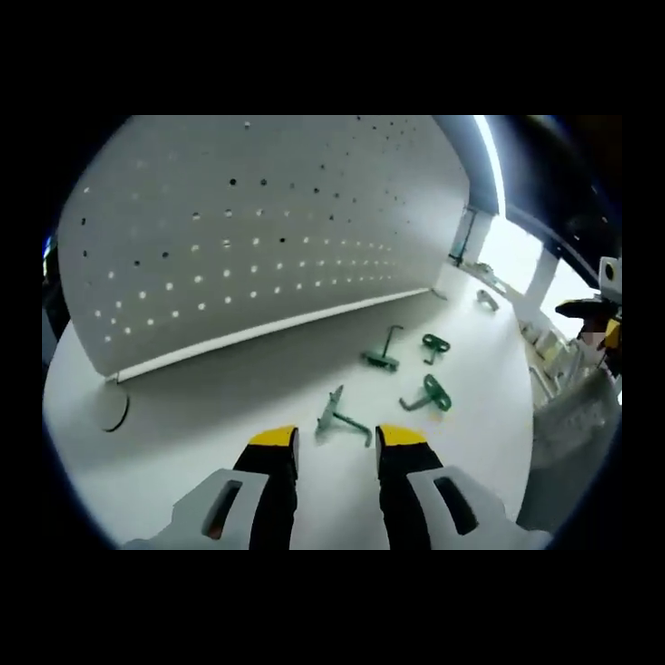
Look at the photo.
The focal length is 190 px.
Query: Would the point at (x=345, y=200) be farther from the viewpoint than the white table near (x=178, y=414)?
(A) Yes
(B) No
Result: (A)
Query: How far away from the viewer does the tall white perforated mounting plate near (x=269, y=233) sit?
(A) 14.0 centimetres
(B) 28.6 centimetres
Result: (A)
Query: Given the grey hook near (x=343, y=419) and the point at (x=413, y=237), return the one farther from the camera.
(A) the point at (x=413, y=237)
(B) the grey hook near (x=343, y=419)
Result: (A)
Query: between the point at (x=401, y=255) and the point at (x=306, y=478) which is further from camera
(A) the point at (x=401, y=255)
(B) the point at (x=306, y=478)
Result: (A)
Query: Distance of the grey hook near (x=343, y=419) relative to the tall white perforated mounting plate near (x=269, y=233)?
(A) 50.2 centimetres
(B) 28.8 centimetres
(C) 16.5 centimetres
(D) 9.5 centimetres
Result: (C)
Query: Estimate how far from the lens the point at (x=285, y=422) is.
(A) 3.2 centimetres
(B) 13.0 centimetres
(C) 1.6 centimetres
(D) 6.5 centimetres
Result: (B)
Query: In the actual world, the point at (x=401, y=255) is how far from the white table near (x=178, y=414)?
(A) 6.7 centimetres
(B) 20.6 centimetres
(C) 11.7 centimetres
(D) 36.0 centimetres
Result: (D)
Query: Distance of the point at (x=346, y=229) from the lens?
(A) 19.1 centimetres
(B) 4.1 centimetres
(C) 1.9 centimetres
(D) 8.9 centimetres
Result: (A)
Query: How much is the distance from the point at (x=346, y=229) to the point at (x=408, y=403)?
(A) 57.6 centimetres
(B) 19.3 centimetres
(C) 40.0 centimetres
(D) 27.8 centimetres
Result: (B)
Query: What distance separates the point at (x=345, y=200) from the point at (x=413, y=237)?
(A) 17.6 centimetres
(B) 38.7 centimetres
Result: (A)
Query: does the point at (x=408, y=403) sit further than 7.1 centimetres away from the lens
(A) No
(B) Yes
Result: (B)
